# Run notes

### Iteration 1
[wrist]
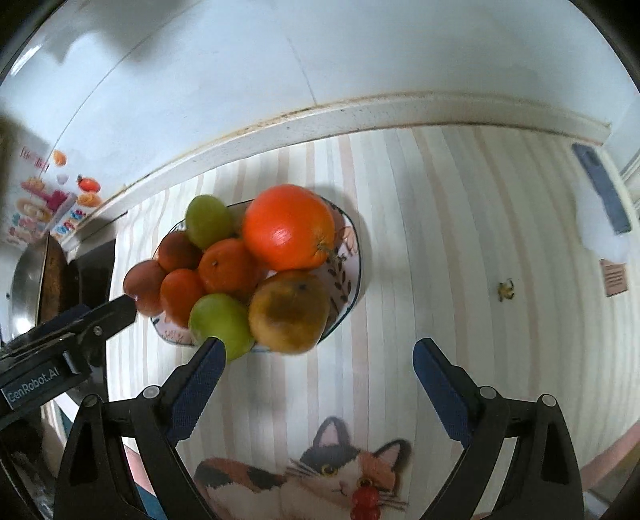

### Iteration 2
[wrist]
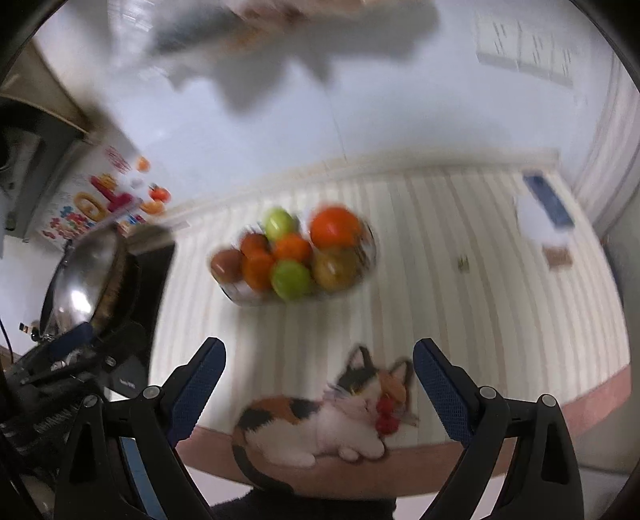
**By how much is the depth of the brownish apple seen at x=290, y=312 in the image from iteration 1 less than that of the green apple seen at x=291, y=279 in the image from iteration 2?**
175 millimeters

